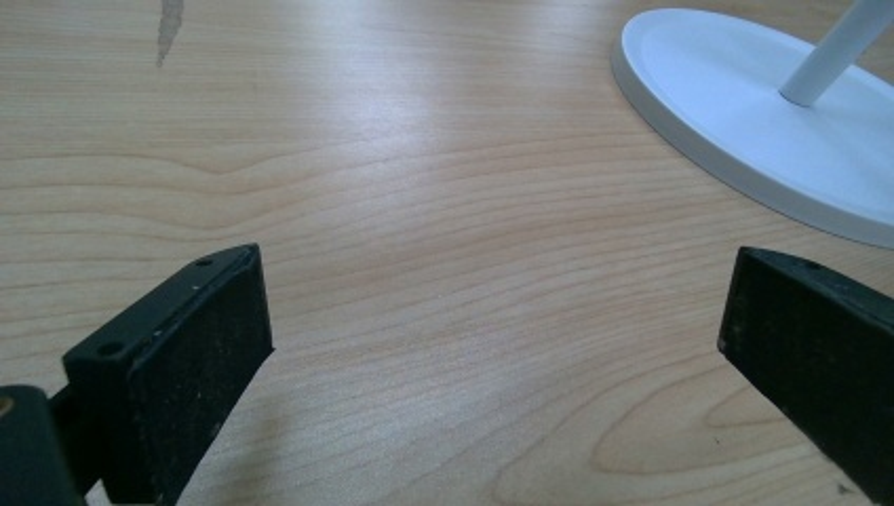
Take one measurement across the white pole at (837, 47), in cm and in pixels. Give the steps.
Real size ≈ 2.0 cm
Endpoints: (824, 36), (853, 62)
Size in the image = √((853 - 824)² + (62 - 36)²) = 39 px
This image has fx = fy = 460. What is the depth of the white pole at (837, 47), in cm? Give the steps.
Distance = focal length × real size / size in the image = 460 × 2.0 / 39 = 23.6 cm
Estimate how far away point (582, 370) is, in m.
0.129
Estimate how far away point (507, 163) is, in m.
0.183
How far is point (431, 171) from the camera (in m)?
0.171
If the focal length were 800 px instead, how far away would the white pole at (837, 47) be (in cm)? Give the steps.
Distance = focal length × real size / size in the image = 800 × 2.0 / 39 = 41.0 cm
